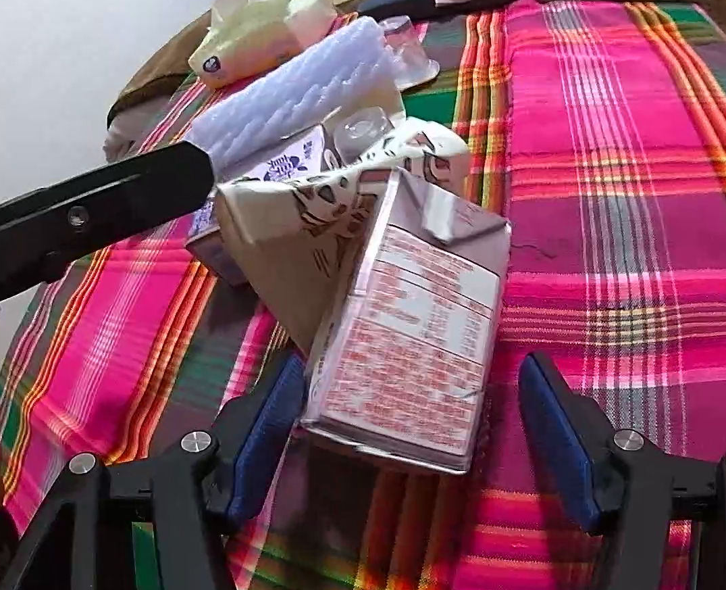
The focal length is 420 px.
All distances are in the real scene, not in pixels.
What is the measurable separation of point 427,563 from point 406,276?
0.273 ft

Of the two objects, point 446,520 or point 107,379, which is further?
point 107,379

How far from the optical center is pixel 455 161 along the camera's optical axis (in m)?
0.120

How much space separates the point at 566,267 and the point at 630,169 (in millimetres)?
57

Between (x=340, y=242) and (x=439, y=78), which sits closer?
(x=340, y=242)

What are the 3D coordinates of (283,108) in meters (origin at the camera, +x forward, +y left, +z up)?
(0.176, 0.038, 0.084)

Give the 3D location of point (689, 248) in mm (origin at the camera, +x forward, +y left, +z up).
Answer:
(114, -115, 14)

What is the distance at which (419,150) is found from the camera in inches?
4.59

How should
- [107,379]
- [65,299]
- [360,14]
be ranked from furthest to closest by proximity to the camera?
[360,14]
[65,299]
[107,379]

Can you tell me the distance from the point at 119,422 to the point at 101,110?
1438 millimetres

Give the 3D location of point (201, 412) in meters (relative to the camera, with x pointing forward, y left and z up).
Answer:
(0.166, 0.070, -0.051)

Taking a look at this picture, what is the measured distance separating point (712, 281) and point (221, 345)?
199 millimetres

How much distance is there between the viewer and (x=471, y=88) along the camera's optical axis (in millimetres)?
213

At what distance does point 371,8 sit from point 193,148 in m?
0.304

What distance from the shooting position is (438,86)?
226 millimetres

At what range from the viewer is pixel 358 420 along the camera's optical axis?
3.62 inches

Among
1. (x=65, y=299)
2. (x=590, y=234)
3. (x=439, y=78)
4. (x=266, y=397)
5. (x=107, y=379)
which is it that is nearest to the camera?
(x=266, y=397)

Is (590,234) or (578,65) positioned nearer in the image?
(590,234)

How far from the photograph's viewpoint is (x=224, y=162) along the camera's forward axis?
0.599ft

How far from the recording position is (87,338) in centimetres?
23.6

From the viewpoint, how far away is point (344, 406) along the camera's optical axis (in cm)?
9.2

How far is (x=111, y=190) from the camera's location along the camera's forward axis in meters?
0.080
